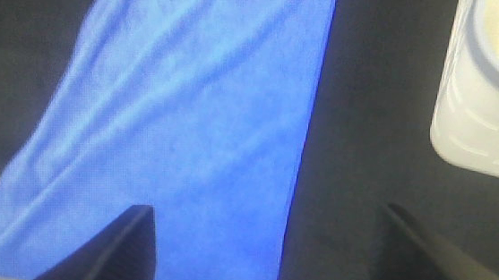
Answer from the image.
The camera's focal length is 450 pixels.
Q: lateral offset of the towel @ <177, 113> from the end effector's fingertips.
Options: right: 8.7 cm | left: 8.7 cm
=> left: 8.7 cm
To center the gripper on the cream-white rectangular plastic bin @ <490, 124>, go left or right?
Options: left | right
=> right
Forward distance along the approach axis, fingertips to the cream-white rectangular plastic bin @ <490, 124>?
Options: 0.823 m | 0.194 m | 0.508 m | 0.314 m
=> 0.194 m
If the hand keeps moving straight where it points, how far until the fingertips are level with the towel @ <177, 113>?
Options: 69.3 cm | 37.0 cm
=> 37.0 cm
